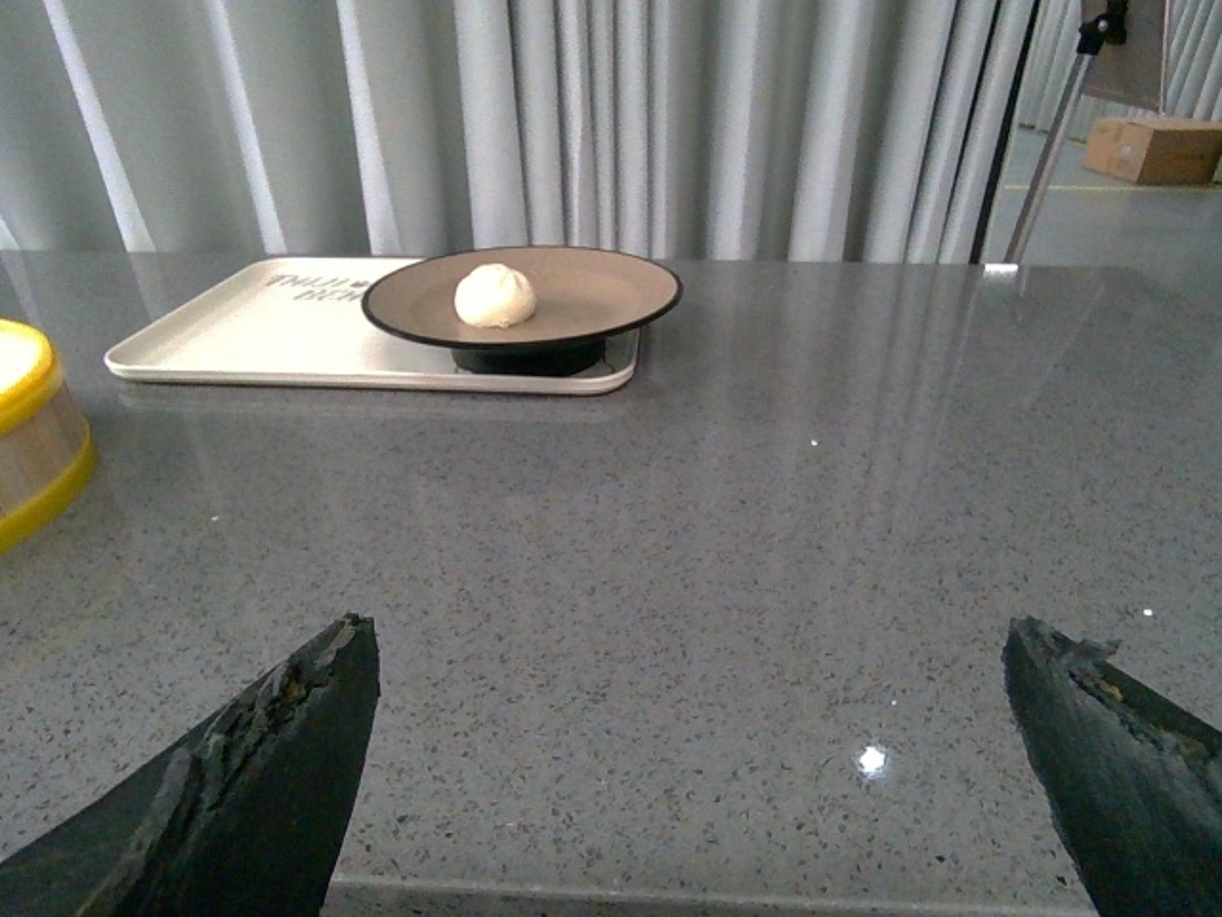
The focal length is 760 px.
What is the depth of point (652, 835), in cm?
23.6
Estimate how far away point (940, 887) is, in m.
0.220
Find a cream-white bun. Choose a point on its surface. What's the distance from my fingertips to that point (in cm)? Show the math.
Where the fingertips would meet: at (671, 639), depth: about 10.0 cm
Cream-white bun: at (497, 295), depth: about 53.2 cm
Ahead = object depth - fingertip depth = 53.2 - 10.0 = 43.2 cm
Right of the fingertips: about -8.8 cm
Down from the fingertips: about -14.4 cm
Total distance = sqrt(ahead^2 + right^2 + down^2) = sqrt(43.2^2 + (-8.8)^2 + (-14.4)^2) = 46.4 cm
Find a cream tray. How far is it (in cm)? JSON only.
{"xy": [249, 335], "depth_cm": 60.1}
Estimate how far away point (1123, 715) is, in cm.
7.9
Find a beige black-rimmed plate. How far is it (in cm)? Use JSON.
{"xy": [602, 293], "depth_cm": 59.8}
